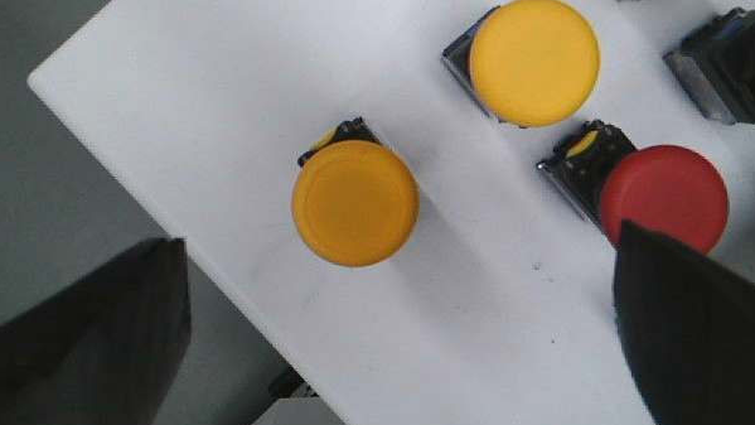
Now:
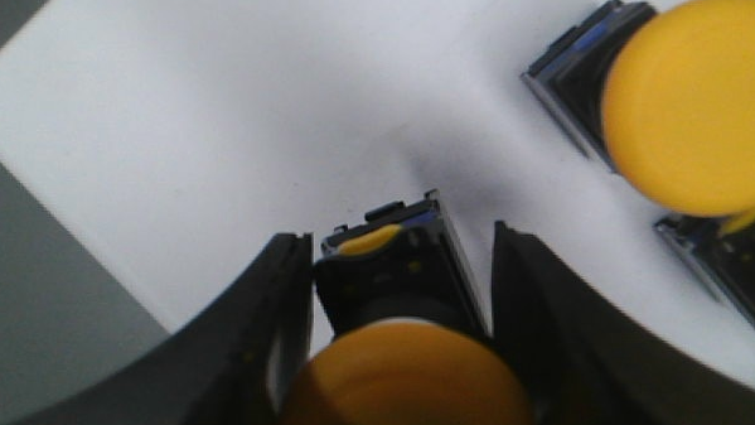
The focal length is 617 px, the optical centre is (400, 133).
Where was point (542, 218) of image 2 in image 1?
[459, 161]
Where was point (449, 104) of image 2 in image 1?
[391, 79]
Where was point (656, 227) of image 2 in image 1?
[537, 166]
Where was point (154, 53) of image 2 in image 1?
[181, 43]
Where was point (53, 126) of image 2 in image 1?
[106, 95]
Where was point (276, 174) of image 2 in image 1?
[268, 130]
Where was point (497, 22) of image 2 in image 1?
[424, 22]
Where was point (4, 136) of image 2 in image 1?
[68, 103]
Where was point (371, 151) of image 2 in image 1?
[336, 113]
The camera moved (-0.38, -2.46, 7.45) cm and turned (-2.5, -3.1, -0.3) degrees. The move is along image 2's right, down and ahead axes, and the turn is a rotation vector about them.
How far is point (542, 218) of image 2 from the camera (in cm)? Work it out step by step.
In image 1: (459, 161)
Lens distortion: small
Without the rotation = (459, 161) rotated by (2.5, 3.1, 0.3) degrees = (493, 135)
Disparity in y = 135 − 218 = -83 px
Pixels from centre = 135 − 133 = 2 px
Depth = (focal length × move down − pixels from centre × move ahead) / disparity = (617 × (-2.46) − 2 × 7.45) / (-83) = (-1517.82 − 14.9) / (-83) = -1532.72 / (-83) = 18.5 cm
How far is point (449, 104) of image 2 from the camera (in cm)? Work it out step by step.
In image 1: (391, 79)
Lens distortion: small
Without the rotation = (391, 79) rotated by (2.5, 3.1, 0.3) degrees = (425, 52)
Disparity in y = 52 − 104 = -52 px
Pixels from centre = 52 − 133 = -81 px
Depth = (focal length × move down − pixels from centre × move ahead) / disparity = (617 × (-2.46) − (-81) × 7.45) / (-52) = (-1517.82 − (-603.45)) / (-52) = -914.37 / (-52) = 17.6 cm
